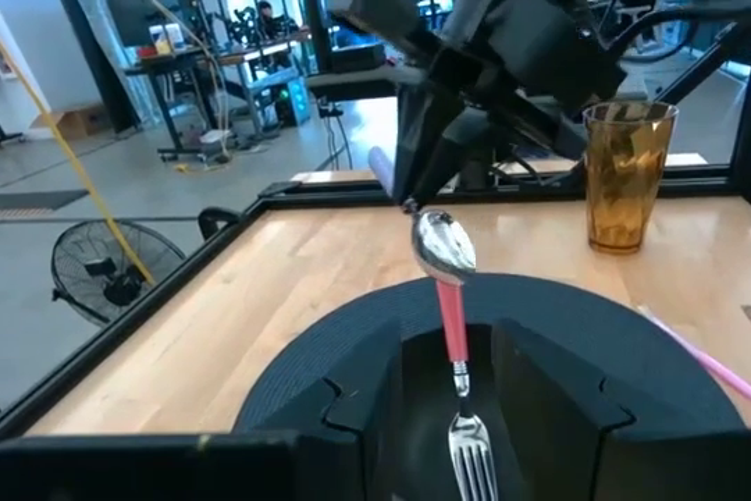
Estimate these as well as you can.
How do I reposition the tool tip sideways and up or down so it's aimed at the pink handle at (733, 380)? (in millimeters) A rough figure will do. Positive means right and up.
(248, -155)
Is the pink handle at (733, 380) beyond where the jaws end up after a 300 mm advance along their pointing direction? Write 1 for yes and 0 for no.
0
